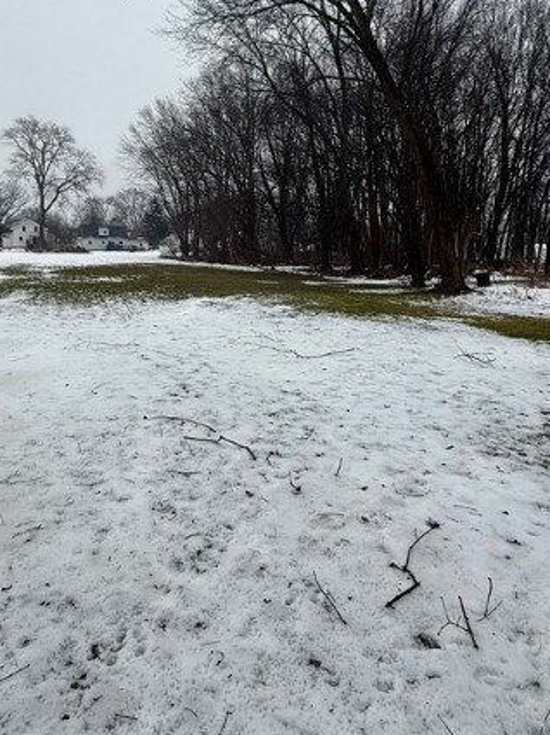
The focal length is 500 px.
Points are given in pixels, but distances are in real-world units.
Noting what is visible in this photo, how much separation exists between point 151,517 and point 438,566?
4.48 ft

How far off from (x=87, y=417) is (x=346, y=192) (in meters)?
19.4

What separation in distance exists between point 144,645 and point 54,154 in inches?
2415

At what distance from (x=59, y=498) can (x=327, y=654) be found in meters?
1.56

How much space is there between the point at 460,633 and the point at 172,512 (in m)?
1.39

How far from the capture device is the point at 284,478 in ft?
9.96

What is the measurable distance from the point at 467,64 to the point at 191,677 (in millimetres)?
21686

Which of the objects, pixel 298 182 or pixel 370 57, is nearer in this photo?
pixel 370 57

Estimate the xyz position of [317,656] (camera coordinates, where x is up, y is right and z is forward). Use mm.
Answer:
(-972, 142, 1961)

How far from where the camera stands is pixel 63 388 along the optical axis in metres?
4.27

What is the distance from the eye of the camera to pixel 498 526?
267 cm

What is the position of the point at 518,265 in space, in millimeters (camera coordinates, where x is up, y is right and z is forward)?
(4376, 9860, 20210)

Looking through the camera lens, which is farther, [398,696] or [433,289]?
[433,289]

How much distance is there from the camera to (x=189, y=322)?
742 centimetres

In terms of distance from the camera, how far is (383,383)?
15.4 feet

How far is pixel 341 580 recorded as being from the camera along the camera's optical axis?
7.56 ft

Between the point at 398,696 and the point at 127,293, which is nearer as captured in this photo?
the point at 398,696

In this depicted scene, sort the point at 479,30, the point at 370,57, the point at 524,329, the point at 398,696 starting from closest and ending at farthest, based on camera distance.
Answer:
the point at 398,696, the point at 524,329, the point at 370,57, the point at 479,30

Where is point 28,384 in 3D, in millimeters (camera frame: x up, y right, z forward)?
(-101, -2152, 4345)

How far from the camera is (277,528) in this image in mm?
2608

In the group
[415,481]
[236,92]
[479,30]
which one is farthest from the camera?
[236,92]

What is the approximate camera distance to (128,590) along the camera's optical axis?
7.22 feet

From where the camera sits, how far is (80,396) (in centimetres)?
409
